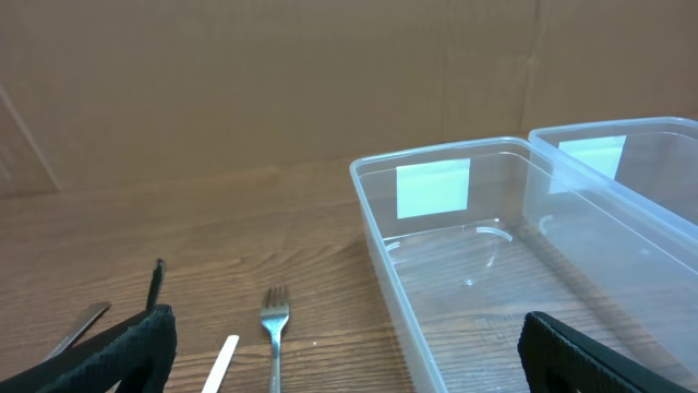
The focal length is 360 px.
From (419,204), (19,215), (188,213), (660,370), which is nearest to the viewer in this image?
(660,370)

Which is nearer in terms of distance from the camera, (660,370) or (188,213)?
(660,370)

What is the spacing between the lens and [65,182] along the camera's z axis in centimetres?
59.5

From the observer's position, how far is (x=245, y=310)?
326 millimetres

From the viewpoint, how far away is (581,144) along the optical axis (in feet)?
1.235

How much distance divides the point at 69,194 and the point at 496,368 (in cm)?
68.2

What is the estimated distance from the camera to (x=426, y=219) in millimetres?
385

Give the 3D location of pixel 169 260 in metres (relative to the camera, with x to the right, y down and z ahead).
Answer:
(-0.208, 0.072, 0.404)

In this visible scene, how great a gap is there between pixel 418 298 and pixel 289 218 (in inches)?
8.14

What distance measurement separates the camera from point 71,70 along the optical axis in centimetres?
51.0

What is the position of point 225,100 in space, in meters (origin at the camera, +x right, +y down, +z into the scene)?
(-0.197, -0.151, 0.554)

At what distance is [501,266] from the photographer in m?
0.342

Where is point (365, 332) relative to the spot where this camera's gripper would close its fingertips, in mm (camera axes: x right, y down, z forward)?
(13, 78, 197)

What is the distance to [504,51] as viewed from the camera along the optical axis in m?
0.565

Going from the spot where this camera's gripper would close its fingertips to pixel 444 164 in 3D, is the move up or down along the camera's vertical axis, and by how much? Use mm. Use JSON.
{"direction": "up", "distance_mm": 67}

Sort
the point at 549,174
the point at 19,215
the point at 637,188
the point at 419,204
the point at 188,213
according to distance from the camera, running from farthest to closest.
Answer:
the point at 19,215
the point at 188,213
the point at 637,188
the point at 419,204
the point at 549,174

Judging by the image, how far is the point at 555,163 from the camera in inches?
11.89

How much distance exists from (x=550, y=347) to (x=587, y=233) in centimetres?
26.0

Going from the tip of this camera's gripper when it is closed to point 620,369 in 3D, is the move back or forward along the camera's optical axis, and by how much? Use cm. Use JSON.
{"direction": "back", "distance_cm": 3.1}

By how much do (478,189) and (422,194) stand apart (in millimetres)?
59

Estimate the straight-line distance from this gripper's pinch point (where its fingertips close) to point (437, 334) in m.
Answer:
0.215

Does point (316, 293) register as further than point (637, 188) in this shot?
No

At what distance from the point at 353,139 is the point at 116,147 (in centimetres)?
39.1

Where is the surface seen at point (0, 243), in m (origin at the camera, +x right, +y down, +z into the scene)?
(-0.468, 0.062, 0.469)

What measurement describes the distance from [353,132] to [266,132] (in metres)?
0.146

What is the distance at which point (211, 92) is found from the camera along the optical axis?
54.5 cm

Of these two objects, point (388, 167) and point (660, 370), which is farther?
point (388, 167)
